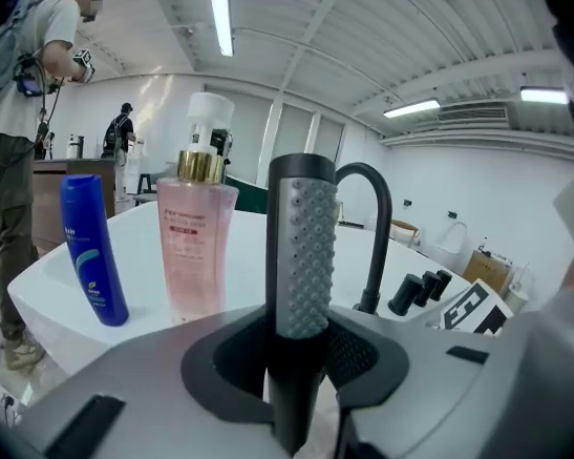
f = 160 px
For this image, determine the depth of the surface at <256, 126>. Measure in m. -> 3.16 m
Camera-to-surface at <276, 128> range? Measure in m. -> 3.21 m
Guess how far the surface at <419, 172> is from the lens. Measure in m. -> 2.97 m
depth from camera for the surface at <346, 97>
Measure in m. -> 2.70 m
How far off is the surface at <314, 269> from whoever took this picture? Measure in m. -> 0.07 m
